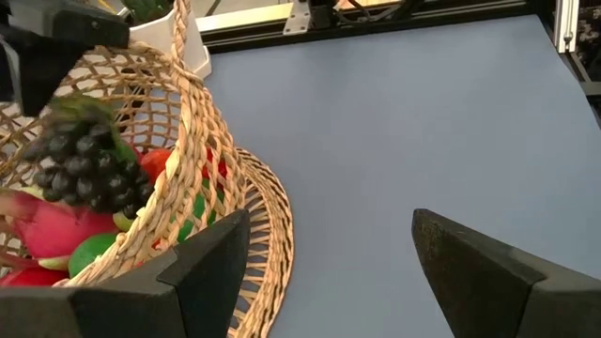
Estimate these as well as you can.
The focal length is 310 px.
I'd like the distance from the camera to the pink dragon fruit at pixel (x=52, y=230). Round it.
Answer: 0.30 m
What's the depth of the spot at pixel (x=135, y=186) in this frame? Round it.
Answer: 0.29 m
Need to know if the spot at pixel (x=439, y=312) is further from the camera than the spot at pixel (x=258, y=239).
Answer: nope
